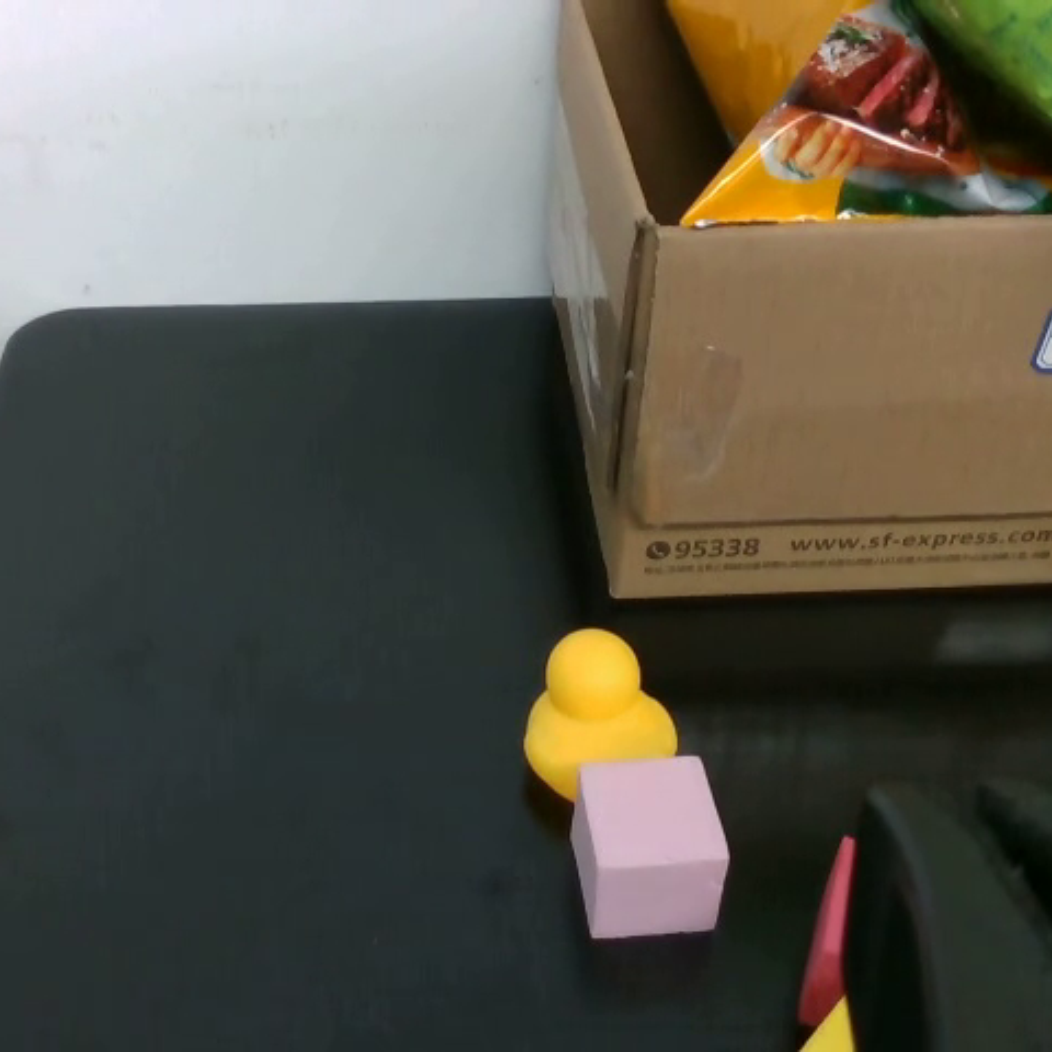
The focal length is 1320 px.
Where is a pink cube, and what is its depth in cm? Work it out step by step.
Pixel: (647, 827)
Endpoints: (643, 762), (657, 932)
Span in pixels = sqrt((657 - 643)^2 + (932 - 762)^2) = 171 px
True span ≈ 4.8 cm
Depth = focal length * true span / span in pixels = 1320 * 4.8 / 171 = 37.1 cm
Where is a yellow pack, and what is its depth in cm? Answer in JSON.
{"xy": [827, 88], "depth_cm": 39.6}
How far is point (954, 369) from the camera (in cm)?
42.8
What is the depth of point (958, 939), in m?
0.084
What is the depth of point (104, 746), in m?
0.434
